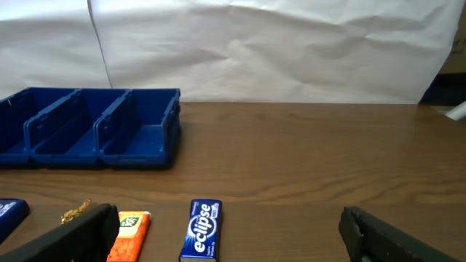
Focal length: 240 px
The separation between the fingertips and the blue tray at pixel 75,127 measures 44.2 cm.
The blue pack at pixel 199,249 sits 23.7 cm from the camera.
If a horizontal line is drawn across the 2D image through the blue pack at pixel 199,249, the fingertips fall above it.
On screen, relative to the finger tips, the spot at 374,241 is lower.
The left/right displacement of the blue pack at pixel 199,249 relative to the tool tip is 3.4 cm left.
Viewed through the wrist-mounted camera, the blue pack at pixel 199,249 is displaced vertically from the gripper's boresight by 14.1 cm down.
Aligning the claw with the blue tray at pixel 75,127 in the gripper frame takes 29.2 cm left and 12.3 cm down.
